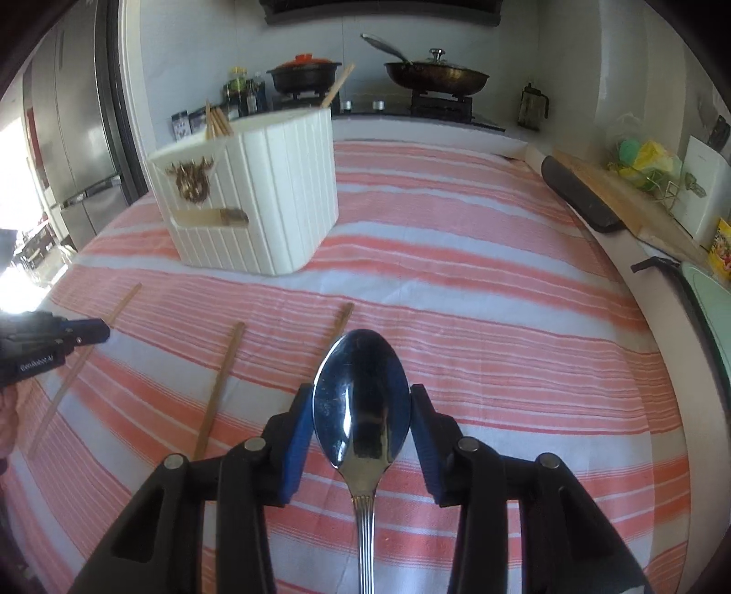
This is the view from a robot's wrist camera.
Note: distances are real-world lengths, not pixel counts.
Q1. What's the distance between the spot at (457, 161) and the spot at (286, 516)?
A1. 55.5 cm

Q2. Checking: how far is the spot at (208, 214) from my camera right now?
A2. 19.4 cm

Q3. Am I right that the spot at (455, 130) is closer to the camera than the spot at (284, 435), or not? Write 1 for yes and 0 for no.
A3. 0

